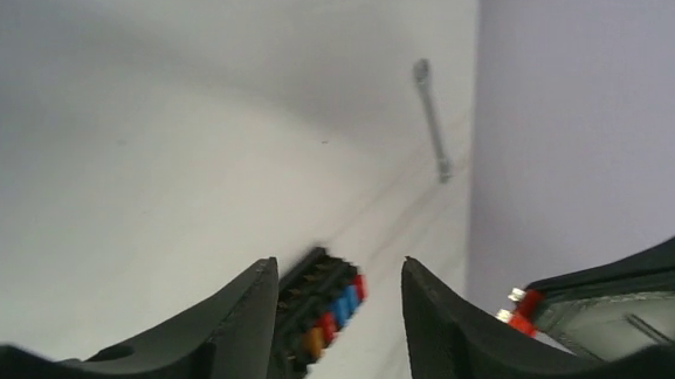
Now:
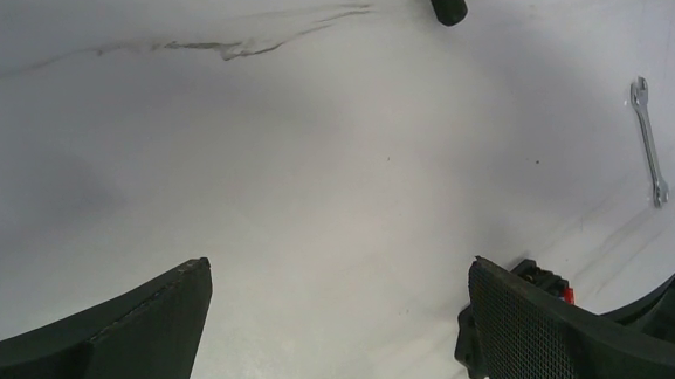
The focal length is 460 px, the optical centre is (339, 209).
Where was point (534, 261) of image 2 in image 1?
[324, 248]
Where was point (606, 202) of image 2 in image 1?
[397, 181]
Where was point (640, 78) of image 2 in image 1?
[423, 61]
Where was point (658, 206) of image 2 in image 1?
[443, 181]
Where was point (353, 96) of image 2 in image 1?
[52, 52]
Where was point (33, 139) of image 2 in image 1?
out of view
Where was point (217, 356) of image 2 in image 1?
out of view
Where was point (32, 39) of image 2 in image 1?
out of view
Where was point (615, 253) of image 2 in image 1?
[409, 229]
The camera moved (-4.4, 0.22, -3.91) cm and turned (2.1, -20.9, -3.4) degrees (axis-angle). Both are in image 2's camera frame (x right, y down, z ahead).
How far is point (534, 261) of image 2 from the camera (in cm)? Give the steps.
Same point in image 1: (324, 248)
Lens distortion: small
Without the rotation = (324, 248) rotated by (-2.1, 20.9, 3.4) degrees = (495, 272)
Disparity in x = 495 - 534 = -39 px
Pixels from centre = 495 - 339 = 156 px
Depth = (focal length * move right - pixels from centre * move ahead) / disparity = (460 * (-4.4) - 156 * (-3.91)) / (-39) = (-2024 - (-609.96)) / (-39) = -1414.04 / (-39) = 36.3 cm
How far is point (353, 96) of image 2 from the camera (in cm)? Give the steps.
Same point in image 1: (52, 52)
Lens distortion: small
Without the rotation = (52, 52) rotated by (-2.1, 20.9, 3.4) degrees = (258, 80)
Disparity in x = 258 - 353 = -95 px
Pixels from centre = 258 - 339 = -81 px
Depth = (focal length * move right - pixels from centre * move ahead) / disparity = (460 * (-4.4) - (-81) * (-3.91)) / (-95) = (-2024 - 316.71) / (-95) = -2340.71 / (-95) = 24.6 cm
